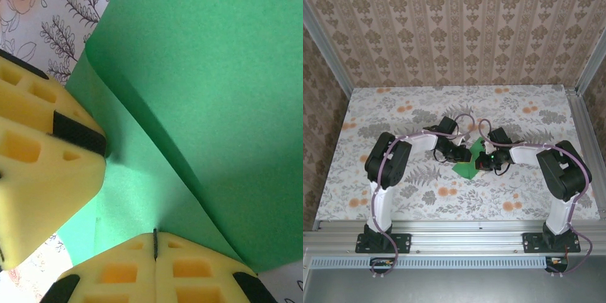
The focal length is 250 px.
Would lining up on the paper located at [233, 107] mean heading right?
yes
